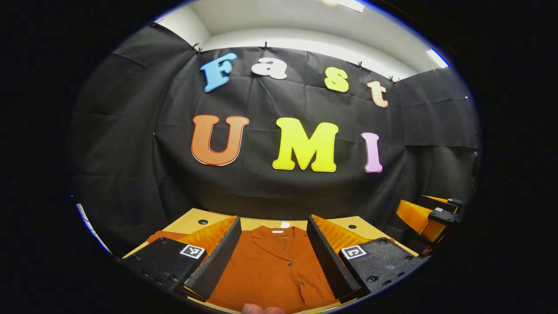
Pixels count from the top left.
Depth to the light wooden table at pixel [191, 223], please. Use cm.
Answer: 53.3 cm from the camera.
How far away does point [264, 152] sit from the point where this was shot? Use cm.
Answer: Roughly 67.0 cm.
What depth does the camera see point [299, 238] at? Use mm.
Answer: Estimated at 540 mm.
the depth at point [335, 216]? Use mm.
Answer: Around 742 mm.
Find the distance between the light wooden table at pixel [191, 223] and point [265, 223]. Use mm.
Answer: They're about 395 mm apart.
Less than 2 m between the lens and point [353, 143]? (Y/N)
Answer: Y
